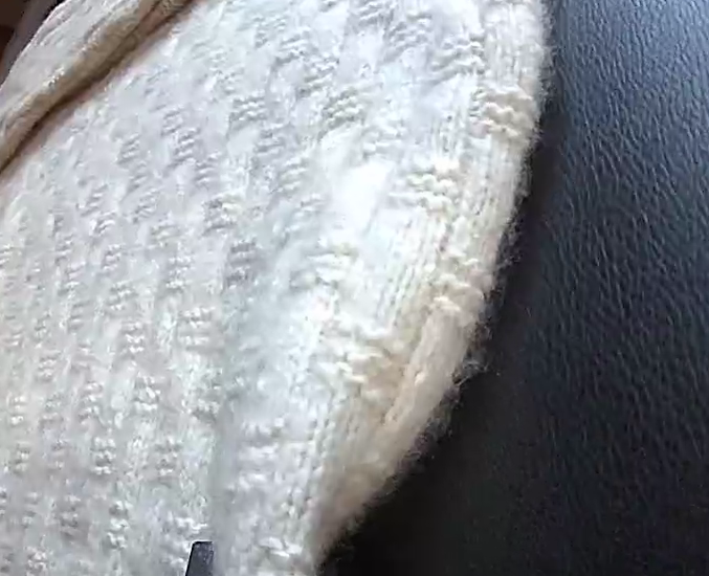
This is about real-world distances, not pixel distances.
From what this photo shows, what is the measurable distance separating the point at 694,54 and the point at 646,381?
7.1 centimetres

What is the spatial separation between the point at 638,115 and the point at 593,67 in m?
0.020

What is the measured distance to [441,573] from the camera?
0.116 m

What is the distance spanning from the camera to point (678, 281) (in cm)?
11.2

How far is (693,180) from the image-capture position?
0.114 m

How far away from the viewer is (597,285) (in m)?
0.124

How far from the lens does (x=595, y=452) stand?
0.112 m

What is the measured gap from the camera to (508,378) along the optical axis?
12.9 cm

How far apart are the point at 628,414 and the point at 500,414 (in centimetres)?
2.7

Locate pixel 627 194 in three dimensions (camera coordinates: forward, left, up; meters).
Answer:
(0.126, -0.057, 0.021)

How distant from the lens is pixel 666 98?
123 mm

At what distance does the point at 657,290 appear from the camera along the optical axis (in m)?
0.115

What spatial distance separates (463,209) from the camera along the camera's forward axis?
12.3 cm

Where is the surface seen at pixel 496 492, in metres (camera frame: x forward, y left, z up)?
(0.119, -0.028, -0.039)

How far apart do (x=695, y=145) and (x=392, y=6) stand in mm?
86

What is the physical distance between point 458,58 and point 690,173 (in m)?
0.056

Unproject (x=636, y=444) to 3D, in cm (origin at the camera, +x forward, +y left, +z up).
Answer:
(10.7, -5.2, -2.6)
